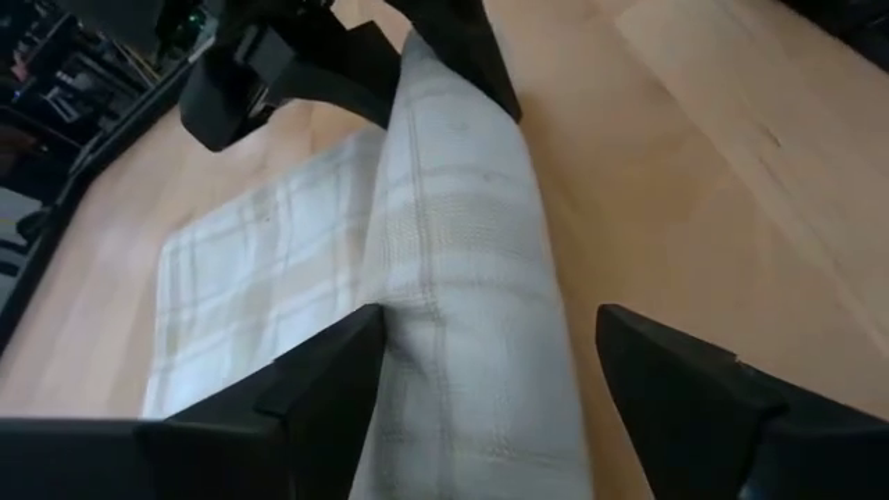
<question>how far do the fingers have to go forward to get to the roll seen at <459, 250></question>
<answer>About 1.5 cm.</answer>
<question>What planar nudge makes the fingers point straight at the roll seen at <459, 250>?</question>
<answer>Left: 0.7 cm, up: 1.6 cm.</answer>
